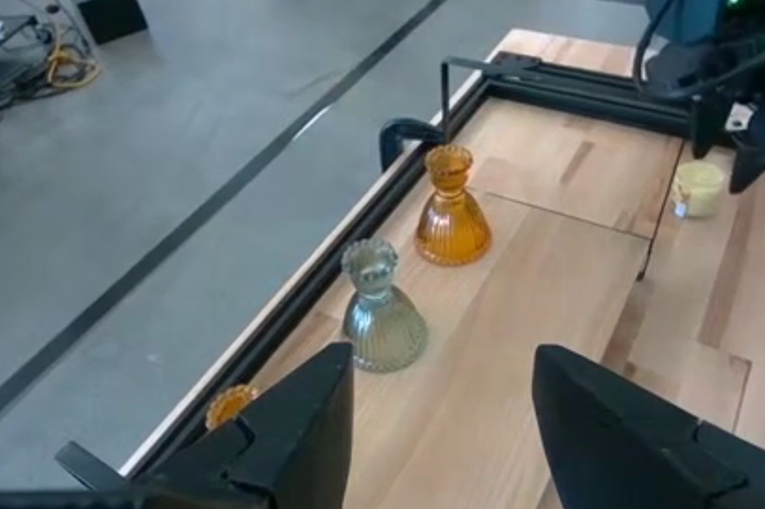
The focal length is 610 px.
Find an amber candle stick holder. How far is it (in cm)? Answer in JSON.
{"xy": [453, 228], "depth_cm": 52.6}
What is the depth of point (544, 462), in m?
0.401
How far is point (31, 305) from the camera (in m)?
1.819
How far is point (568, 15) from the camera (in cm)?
265.0
